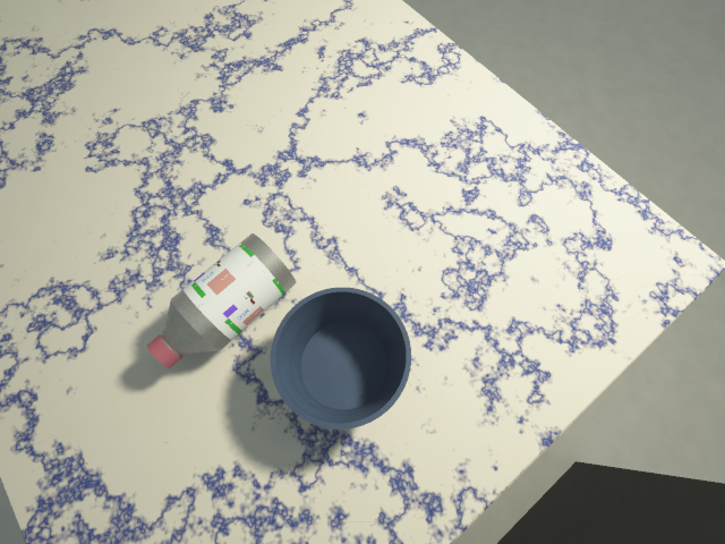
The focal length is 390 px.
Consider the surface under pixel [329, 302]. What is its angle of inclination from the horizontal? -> 77°
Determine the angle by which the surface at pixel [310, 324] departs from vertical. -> 13°
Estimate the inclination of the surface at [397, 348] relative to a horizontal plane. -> 77°
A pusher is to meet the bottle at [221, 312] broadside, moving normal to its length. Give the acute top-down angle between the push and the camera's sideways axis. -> 45°
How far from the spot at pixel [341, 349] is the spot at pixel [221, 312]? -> 0.12m
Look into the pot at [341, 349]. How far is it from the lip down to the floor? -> 0.06m
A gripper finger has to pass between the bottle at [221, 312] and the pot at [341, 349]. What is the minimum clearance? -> 0.03m
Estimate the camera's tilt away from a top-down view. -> 22°
